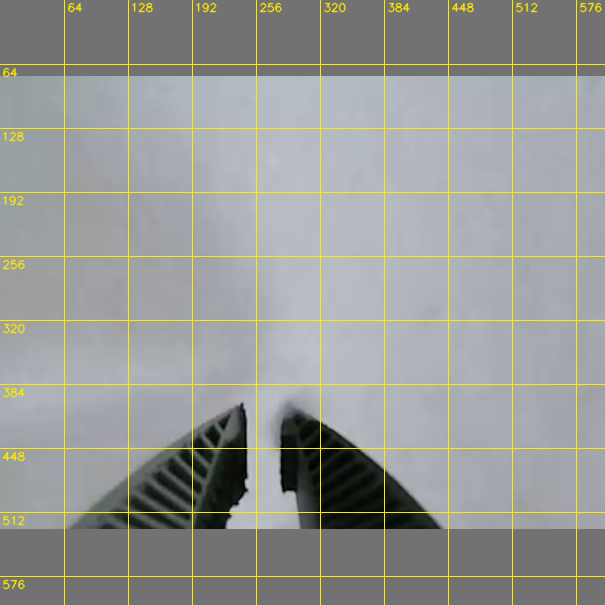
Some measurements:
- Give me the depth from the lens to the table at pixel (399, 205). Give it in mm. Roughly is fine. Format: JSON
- {"result_mm": 141}
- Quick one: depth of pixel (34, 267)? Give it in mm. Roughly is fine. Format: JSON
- {"result_mm": 136}
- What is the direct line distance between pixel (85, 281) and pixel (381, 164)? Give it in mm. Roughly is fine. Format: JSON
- {"result_mm": 80}
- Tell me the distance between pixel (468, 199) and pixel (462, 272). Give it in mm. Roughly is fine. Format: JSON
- {"result_mm": 18}
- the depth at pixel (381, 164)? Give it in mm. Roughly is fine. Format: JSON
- {"result_mm": 140}
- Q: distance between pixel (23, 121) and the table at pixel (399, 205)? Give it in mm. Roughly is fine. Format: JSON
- {"result_mm": 95}
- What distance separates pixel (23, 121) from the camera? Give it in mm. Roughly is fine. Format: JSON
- {"result_mm": 133}
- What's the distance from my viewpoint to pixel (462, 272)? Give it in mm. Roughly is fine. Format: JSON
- {"result_mm": 144}
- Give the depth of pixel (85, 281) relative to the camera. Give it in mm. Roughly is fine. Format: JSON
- {"result_mm": 137}
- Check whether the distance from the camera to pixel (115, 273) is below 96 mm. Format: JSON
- {"result": false}
